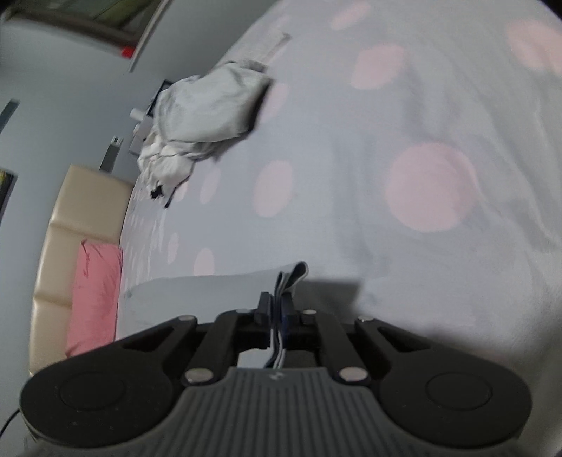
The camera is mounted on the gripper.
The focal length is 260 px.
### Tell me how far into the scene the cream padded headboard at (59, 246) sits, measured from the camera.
It's roughly 46.0 inches from the lens.

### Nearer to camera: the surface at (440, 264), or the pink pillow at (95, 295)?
It's the surface at (440, 264).

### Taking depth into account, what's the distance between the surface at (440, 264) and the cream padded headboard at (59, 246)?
Somewhere around 69.4 inches.

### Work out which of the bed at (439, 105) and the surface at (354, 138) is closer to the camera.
The closer one is the bed at (439, 105).

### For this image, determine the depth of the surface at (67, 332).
Looks like 42.9 inches.

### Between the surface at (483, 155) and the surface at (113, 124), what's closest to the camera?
The surface at (483, 155) is nearer the lens.

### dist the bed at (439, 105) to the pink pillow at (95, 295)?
I'd say 58.3 inches.

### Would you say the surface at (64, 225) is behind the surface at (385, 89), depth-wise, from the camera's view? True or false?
True.

